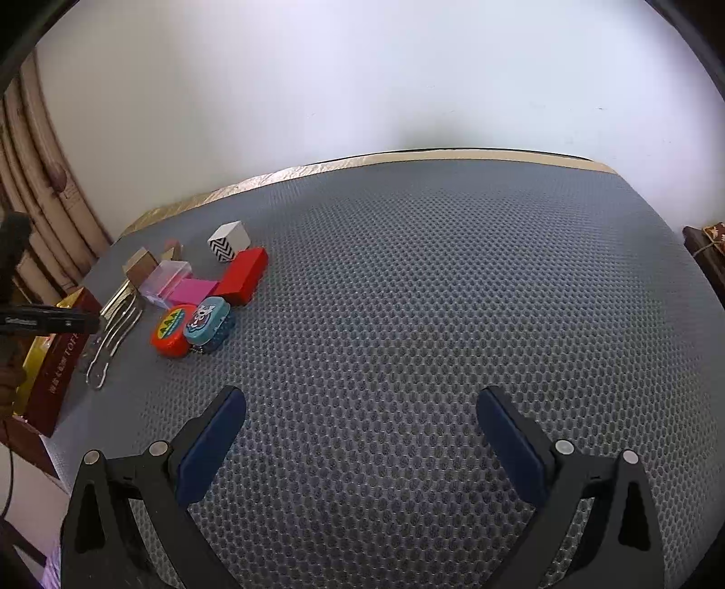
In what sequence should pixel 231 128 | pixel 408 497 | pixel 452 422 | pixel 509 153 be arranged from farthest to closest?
pixel 231 128 > pixel 509 153 > pixel 452 422 > pixel 408 497

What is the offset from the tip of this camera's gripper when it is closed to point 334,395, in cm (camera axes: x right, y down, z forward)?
(-1.8, 1.6, 3.2)

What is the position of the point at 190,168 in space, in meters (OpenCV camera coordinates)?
(-0.390, -0.314, 0.487)

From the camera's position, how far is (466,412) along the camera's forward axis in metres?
0.133

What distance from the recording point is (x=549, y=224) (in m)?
0.217

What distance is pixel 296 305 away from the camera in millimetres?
213

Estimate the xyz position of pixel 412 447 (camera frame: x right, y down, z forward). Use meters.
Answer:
(0.025, 0.070, 0.126)

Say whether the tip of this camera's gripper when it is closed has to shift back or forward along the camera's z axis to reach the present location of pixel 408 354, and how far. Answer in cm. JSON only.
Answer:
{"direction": "forward", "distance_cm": 3.5}

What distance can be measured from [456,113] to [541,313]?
37.2 cm

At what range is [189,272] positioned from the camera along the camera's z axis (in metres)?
0.265

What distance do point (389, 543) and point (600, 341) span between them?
0.170m

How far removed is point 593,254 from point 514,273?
0.301 ft

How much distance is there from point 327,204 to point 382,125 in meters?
0.209

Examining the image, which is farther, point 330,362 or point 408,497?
point 330,362

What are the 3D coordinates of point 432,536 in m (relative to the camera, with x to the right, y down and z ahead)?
(0.031, 0.102, 0.090)

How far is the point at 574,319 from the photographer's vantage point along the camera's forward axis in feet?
0.492

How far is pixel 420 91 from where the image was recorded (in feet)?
1.101

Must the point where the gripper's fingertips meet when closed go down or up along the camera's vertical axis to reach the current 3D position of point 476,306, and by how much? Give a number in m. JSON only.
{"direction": "up", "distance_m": 0.037}

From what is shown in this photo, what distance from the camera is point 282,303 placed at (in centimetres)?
21.9

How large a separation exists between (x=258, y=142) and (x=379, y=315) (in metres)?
0.458

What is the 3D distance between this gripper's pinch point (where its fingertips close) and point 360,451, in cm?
3.8

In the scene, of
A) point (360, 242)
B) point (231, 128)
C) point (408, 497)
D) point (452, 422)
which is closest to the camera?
point (408, 497)

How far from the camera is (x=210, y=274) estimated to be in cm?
27.7

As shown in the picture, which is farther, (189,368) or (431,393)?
(189,368)

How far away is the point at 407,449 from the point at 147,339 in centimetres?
27.2

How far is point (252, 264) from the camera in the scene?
0.786 feet

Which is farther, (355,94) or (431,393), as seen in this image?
(355,94)
